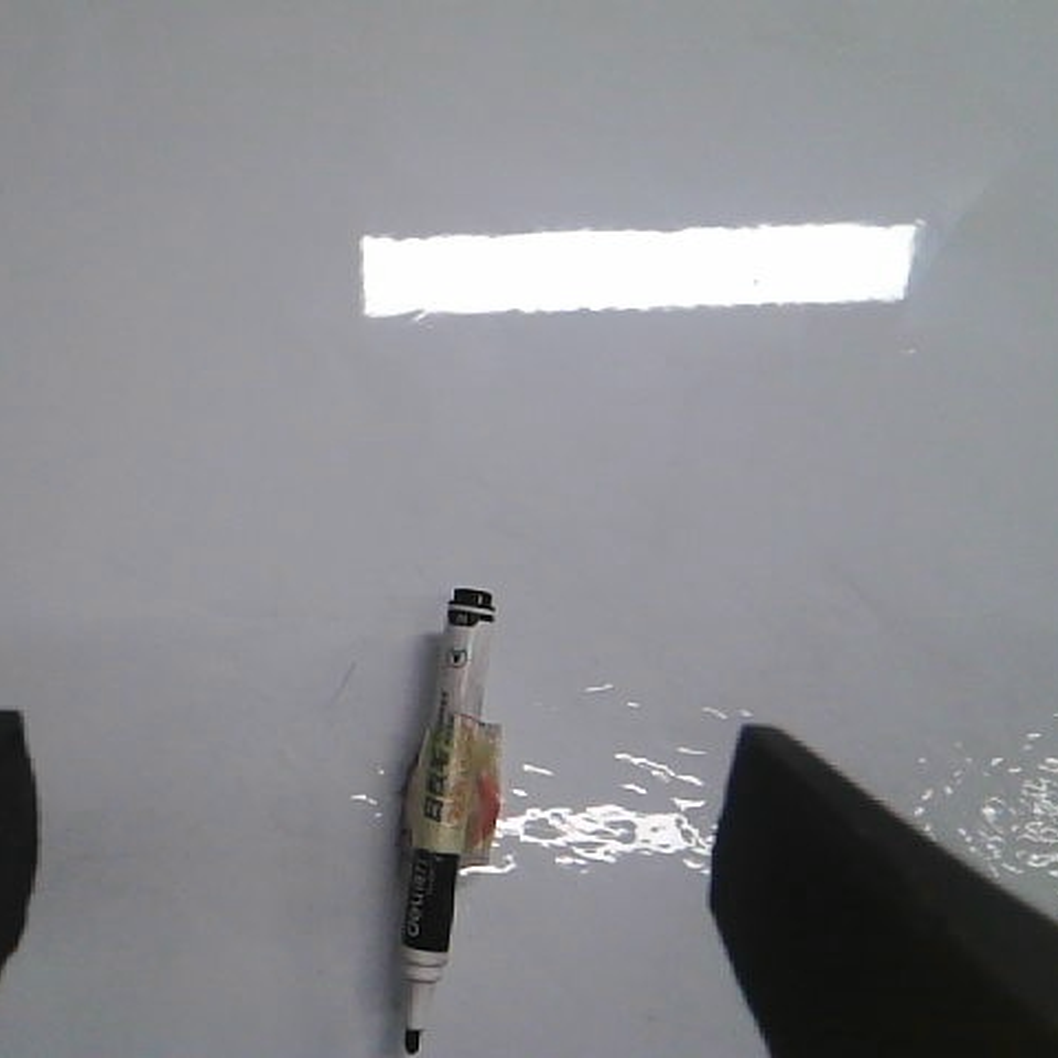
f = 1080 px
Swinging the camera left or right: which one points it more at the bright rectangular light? Right.
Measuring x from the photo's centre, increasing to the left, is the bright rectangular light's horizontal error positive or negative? Negative.
